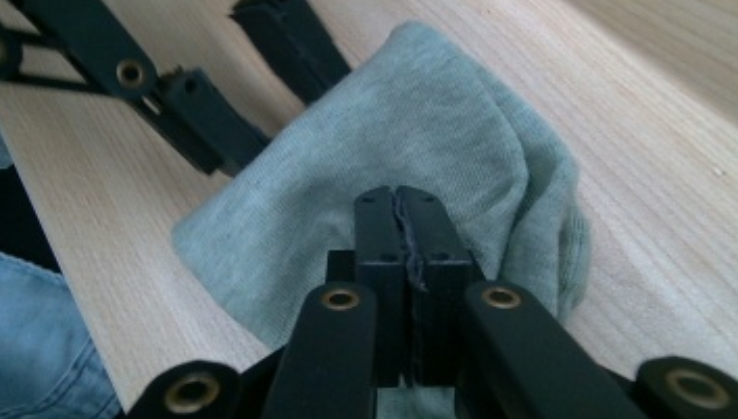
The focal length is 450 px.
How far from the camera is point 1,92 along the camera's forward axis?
16.1 centimetres

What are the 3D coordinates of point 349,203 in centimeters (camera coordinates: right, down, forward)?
(-0.4, -0.1, 9.5)

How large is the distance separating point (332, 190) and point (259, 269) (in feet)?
0.071

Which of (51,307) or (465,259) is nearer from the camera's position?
(465,259)

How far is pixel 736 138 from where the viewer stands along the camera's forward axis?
12.4cm

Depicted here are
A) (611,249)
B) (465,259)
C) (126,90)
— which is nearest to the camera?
(465,259)

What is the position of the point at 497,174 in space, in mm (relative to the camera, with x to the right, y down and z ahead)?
(26, -7, 94)

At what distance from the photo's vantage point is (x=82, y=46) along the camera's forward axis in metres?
0.082

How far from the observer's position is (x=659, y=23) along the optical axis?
5.46 inches

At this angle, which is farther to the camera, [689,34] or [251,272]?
[689,34]

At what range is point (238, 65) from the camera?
0.152 metres

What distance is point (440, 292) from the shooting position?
0.065 metres

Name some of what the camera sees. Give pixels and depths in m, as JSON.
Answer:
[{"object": "sock", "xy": [436, 109], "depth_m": 0.096}]

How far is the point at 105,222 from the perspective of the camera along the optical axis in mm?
138

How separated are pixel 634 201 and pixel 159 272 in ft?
0.436

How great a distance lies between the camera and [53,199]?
14.3 centimetres

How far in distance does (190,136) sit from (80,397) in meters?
0.178

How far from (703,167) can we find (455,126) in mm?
76
